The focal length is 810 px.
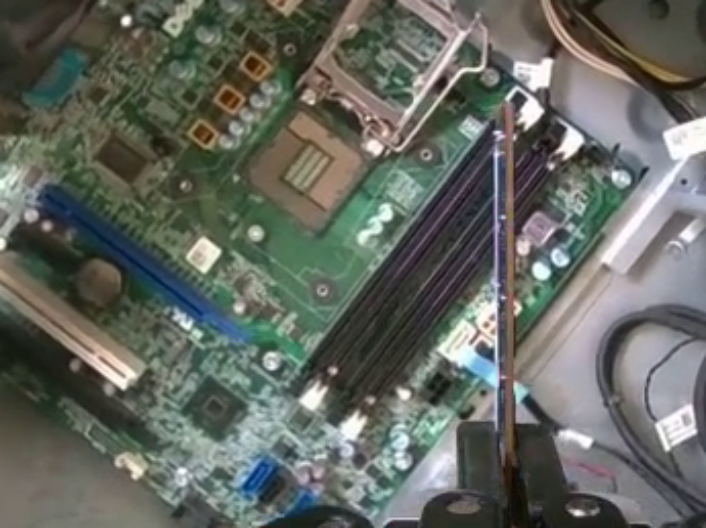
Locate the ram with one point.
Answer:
(500, 250)

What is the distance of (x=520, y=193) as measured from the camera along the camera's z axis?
0.342 meters

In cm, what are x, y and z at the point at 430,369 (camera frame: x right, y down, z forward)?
(3.4, 4.5, 35.6)

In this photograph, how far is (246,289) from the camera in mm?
368

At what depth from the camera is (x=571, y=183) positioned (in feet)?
1.128

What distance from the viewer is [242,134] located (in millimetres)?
357

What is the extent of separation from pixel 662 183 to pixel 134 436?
26.2cm

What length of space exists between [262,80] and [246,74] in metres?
0.012

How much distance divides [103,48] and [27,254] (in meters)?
0.096

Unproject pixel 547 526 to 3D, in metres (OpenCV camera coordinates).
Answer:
(0.027, 0.037, 0.114)

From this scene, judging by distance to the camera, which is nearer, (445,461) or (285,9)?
(285,9)

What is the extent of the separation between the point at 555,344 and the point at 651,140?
0.338 feet

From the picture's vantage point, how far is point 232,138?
358 millimetres

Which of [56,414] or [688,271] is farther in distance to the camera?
[56,414]

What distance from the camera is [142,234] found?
0.370 m

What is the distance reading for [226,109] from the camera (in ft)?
1.159

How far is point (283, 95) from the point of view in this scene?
0.353 metres
